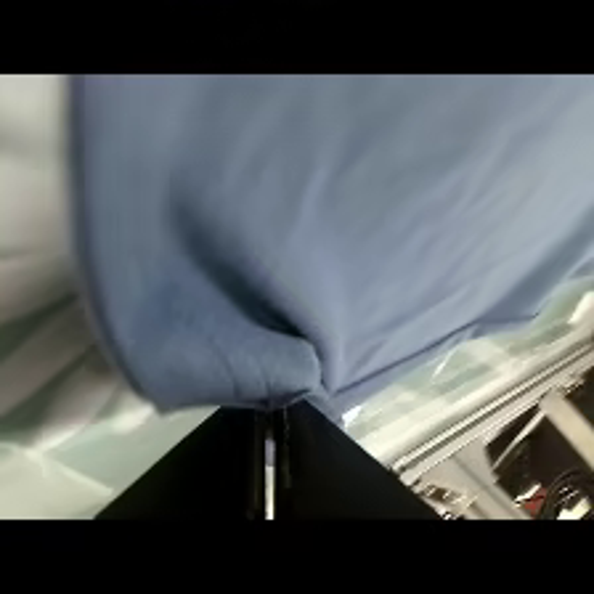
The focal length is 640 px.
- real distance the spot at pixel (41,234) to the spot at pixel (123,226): 14 millimetres.
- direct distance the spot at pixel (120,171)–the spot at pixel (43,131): 15 millimetres.
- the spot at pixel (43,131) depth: 89 millimetres.
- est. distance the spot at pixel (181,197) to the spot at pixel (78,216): 19 millimetres.
